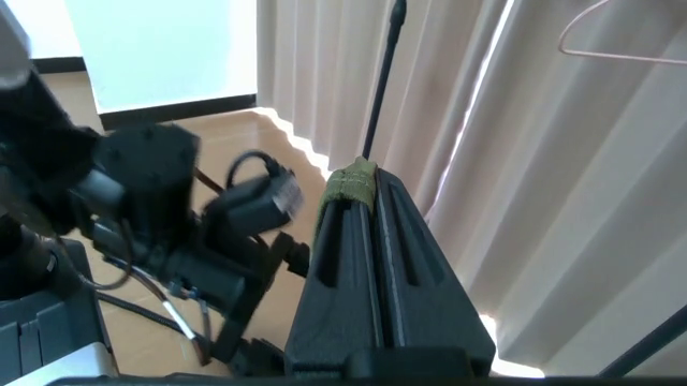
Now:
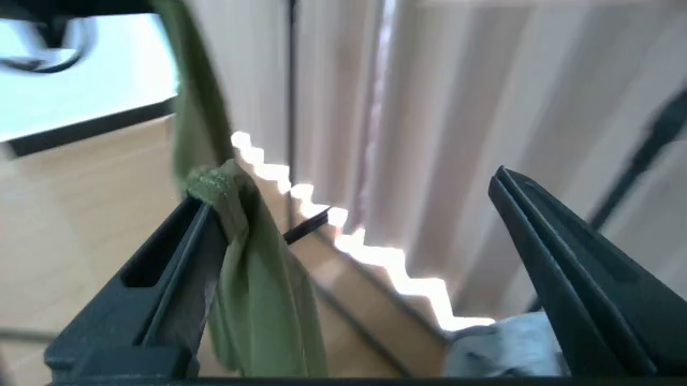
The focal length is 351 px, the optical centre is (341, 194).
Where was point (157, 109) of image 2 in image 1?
[238, 103]
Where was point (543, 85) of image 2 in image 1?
[656, 144]
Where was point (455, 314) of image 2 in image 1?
[503, 358]
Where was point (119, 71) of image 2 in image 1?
[210, 63]
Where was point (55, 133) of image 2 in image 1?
[145, 112]
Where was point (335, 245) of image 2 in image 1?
hidden
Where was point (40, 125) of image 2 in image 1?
[134, 103]
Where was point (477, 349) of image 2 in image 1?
out of view
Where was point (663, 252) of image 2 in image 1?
out of view
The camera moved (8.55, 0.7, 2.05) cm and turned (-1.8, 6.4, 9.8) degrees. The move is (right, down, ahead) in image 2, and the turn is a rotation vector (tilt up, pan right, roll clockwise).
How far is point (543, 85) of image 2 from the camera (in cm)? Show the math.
Match in image 1: (656, 144)
Lens distortion: too large to triangulate
Depth ~ 62.7 cm
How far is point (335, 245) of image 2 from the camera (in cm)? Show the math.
Match in image 1: hidden, so can't triangulate
Depth ~ 123.0 cm
